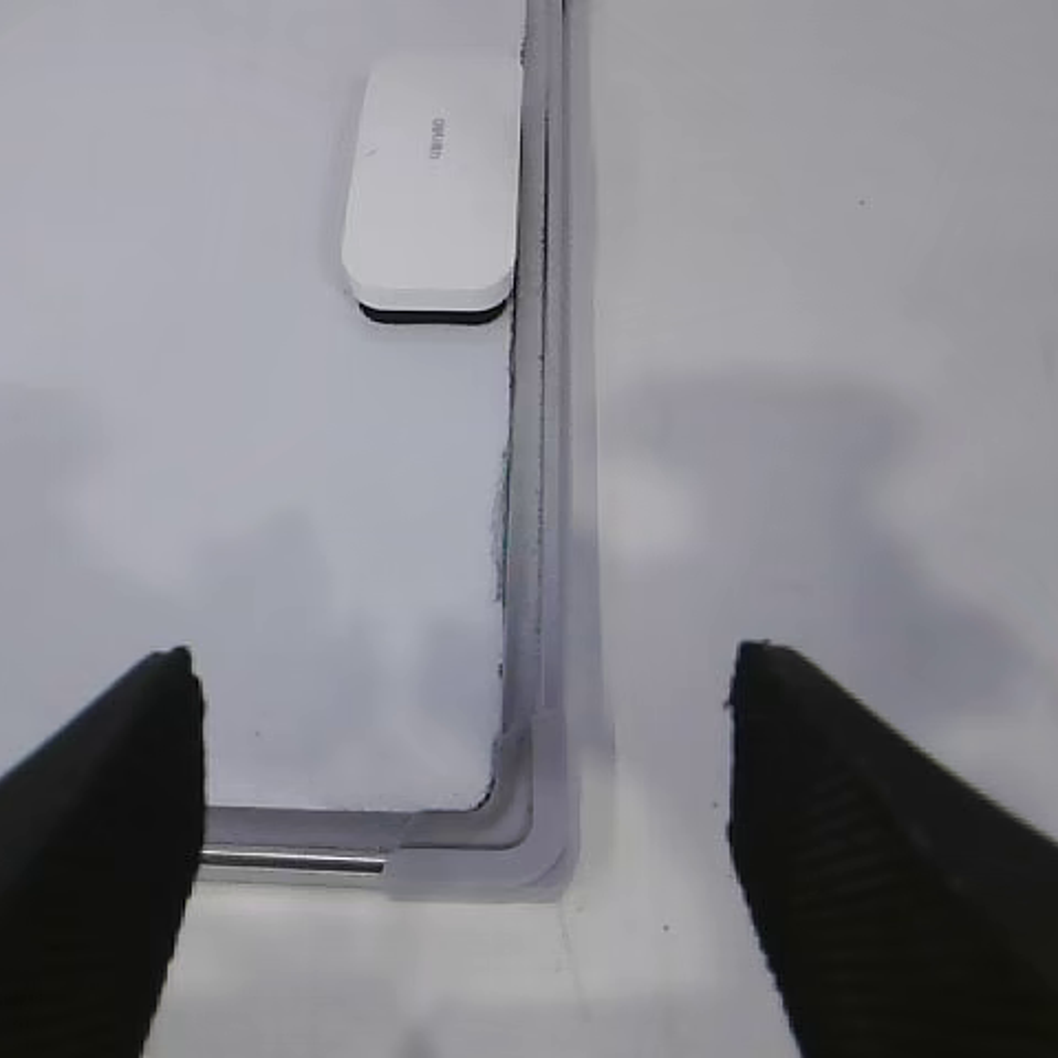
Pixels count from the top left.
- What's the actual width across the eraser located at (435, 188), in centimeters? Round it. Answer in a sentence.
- A grasp on the eraser located at (435, 188) requires a jaw opening of about 7cm.
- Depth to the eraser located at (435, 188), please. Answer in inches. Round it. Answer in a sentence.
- The distance from the camera to the eraser located at (435, 188) is 16in.
